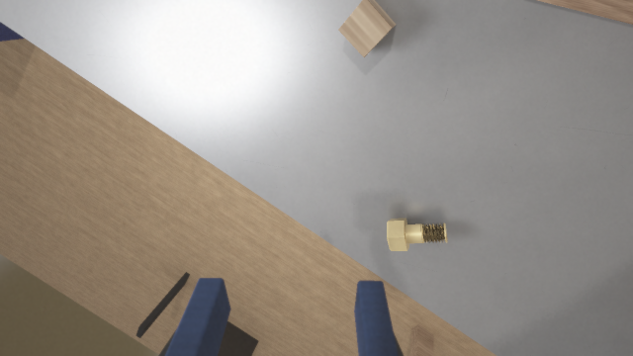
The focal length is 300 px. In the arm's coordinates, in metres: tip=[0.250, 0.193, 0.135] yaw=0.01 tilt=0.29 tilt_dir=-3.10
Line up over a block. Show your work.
Block: pixel (366, 26)
Going straight down, the gripper lands at: (374, 111)
Offset right in the image: about -0.009 m
Offset up in the image: about 0.071 m
Image right, in the arm's axes = (cos(yaw), sin(yaw)) = (cos(0.01), sin(0.01)) = (1.000, 0.010)
Image up, in the arm's axes = (-sin(yaw), cos(yaw)) = (-0.010, 1.000)
Move = offset right * image right + offset up * image up = -0.009 * (1.000, 0.010) + 0.071 * (-0.010, 1.000) = (-0.010, 0.071) m
Goal = tip + move = (0.250, 0.193) + (-0.010, 0.071) = (0.240, 0.264) m
Length of the move = sqrt((-0.010)^2 + 0.071^2) = 0.072 m
Lined up to begin with (within 0.02 m)? 0.072 >= 0.02, so no
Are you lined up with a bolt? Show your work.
Bolt: pixel (412, 233)
Going straight down, the gripper lands at: (374, 111)
Offset right in the image: about 0.053 m
Offset up in the image: about -0.114 m
Image right, in the arm's axes = (cos(yaw), sin(yaw)) = (cos(0.01), sin(0.01)) = (1.000, 0.010)
Image up, in the arm's axes = (-sin(yaw), cos(yaw)) = (-0.010, 1.000)
Move = offset right * image right + offset up * image up = 0.053 * (1.000, 0.010) + (-0.114) * (-0.010, 1.000) = (0.054, -0.113) m
Goal = tip + move = (0.250, 0.193) + (0.054, -0.113) = (0.304, 0.080) m
Length of the move = sqrt(0.054^2 + (-0.113)^2) = 0.125 m
Lined up (within 0.02 m)? 0.125 >= 0.02, so no
